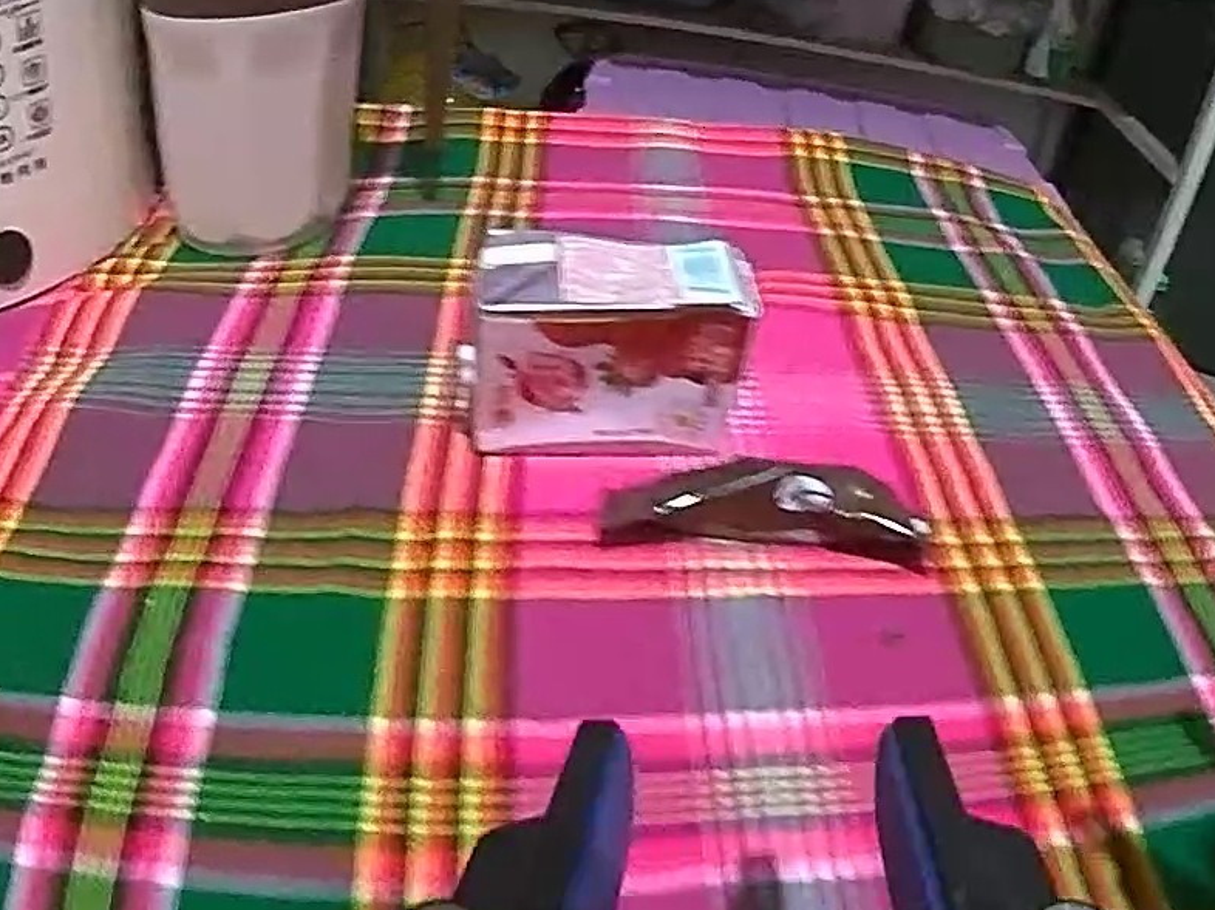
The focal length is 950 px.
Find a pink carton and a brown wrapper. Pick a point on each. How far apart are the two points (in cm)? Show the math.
Pink carton: at (617, 351), depth ≈ 24.1 cm
Brown wrapper: at (764, 505), depth ≈ 24.3 cm
Gap in the image plane ≈ 5.5 cm
Depth gap = 24.3 − 24.1 = 0.2 cm
Straight-line distance = √(gap in the image plane² + depth gap²) = √(5.5² + 0.2²) = 5.5 cm
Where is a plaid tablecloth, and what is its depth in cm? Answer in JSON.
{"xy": [176, 675], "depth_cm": 18.2}
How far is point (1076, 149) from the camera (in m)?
1.255
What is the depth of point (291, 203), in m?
0.307
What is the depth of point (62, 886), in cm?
14.0
